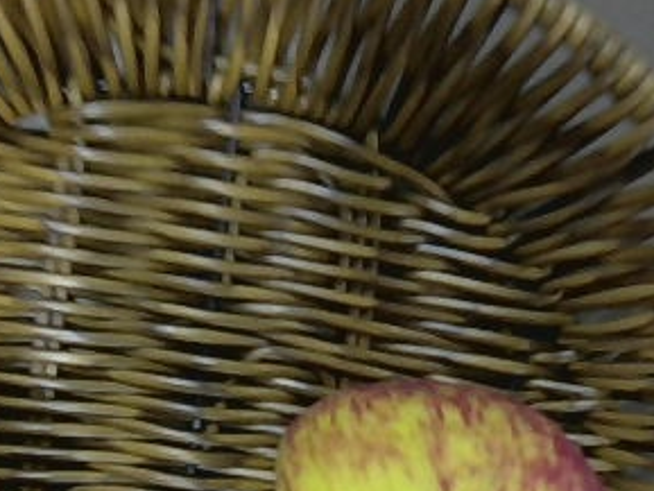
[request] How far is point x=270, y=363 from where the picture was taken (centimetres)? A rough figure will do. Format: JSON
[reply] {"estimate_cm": 22}
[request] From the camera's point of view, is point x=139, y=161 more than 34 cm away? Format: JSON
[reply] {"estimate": false}
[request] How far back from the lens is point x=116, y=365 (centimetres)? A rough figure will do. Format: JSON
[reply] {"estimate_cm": 22}
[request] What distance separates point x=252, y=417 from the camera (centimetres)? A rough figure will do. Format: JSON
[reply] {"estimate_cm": 22}
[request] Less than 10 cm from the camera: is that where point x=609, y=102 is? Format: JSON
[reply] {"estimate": false}
